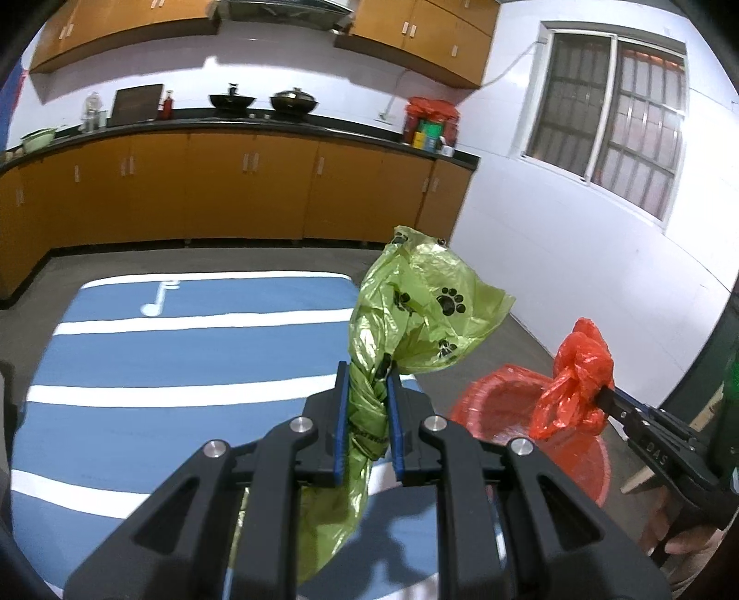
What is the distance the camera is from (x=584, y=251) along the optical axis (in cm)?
118.0

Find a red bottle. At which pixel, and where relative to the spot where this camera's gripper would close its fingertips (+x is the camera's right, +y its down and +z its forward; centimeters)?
[168, 105], offset (-133.4, -134.2, 104.5)

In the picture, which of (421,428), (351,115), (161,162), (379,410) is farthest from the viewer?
(351,115)

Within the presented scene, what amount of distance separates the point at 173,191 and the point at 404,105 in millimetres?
1810

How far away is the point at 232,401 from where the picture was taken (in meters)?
0.262

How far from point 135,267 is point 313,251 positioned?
1.110 m

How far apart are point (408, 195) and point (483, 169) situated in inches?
24.34

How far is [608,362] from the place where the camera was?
5.85 inches

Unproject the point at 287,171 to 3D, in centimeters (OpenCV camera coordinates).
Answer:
(-45.5, -73.0, 143.1)

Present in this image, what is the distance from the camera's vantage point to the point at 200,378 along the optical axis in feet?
0.893

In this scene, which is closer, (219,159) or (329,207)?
(219,159)

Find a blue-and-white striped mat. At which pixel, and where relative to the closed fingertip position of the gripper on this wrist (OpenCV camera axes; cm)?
[184, 369], offset (-21.5, 4.4, 14.3)

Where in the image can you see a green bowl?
(39, 138)

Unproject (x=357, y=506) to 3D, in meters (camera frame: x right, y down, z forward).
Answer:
(-0.004, 0.076, 0.086)

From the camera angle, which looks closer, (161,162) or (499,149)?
(161,162)

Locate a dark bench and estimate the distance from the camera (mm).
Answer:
(276, 125), 1246 mm

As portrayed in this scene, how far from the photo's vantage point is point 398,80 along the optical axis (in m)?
1.737

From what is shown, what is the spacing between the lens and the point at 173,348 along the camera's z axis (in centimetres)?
29.3

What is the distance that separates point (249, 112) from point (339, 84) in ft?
2.363

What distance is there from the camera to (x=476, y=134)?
1.782 metres

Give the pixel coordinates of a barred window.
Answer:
[614,124]

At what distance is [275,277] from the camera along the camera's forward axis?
0.491 m
